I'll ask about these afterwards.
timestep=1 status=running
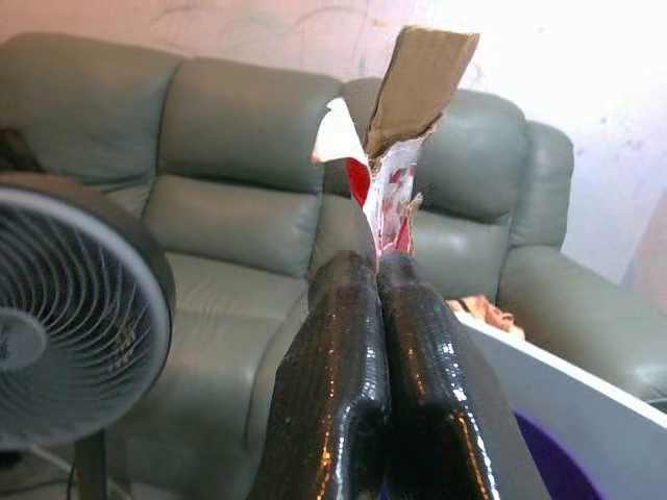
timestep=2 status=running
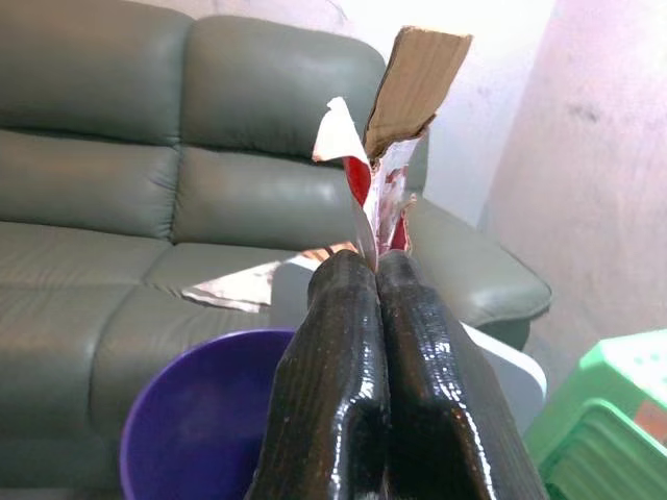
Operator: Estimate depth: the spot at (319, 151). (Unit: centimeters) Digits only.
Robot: 10.4
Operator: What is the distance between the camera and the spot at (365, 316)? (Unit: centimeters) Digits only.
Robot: 6.7
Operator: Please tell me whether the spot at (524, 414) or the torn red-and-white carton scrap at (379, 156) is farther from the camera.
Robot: spot at (524, 414)
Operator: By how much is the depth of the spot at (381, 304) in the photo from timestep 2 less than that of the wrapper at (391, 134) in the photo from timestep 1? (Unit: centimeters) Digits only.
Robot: 3.6
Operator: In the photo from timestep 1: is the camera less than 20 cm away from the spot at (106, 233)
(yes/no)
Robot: no
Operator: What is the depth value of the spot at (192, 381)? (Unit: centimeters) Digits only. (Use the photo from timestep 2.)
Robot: 47.6
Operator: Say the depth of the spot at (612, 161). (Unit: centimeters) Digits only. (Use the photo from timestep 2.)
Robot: 105.6
